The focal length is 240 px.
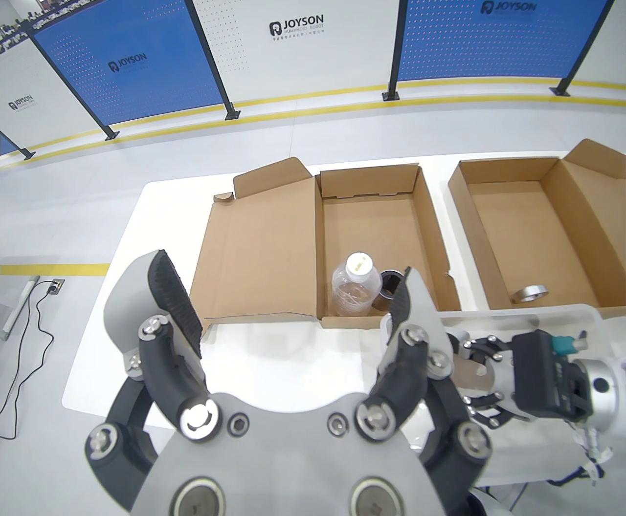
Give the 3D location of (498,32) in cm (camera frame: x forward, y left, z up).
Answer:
(152.7, -151.0, 170.0)

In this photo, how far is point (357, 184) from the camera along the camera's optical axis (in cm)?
51.6

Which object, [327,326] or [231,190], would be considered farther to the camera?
[231,190]

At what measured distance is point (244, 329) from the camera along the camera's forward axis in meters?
0.45

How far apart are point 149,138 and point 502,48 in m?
3.20

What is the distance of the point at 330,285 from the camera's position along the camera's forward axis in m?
0.46

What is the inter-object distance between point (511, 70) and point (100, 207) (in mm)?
3634

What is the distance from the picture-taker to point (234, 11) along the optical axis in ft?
5.18

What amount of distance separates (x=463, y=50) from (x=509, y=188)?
207.8cm

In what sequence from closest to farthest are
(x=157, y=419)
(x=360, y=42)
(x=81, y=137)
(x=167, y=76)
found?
(x=157, y=419) < (x=360, y=42) < (x=167, y=76) < (x=81, y=137)

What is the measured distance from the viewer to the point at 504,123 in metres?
1.67

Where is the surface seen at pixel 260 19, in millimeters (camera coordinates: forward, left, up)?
(1618, 261, 1780)

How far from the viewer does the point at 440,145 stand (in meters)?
1.66

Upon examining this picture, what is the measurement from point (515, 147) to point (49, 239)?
144.43 inches

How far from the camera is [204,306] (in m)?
0.46

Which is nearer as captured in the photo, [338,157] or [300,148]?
[338,157]

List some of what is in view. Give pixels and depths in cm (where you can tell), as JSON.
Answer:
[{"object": "ring", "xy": [530, 293]}, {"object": "sleeve", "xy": [390, 289]}, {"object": "upright bottle", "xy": [354, 289], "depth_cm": 29.9}]

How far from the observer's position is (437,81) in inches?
76.07
